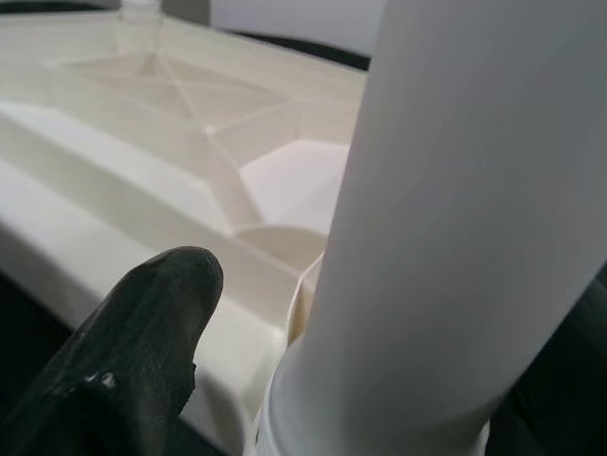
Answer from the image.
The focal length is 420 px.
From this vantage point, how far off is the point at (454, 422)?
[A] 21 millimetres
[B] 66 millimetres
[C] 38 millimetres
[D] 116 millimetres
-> B
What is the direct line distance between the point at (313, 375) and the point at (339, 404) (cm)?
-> 0.7 centimetres
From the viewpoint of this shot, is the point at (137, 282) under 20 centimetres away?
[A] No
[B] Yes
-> B
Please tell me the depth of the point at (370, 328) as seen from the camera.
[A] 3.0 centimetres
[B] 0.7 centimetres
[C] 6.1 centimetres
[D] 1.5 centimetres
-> C
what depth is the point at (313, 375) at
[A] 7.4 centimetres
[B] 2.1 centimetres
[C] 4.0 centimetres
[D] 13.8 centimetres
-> A
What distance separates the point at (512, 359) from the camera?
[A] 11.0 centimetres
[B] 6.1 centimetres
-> B
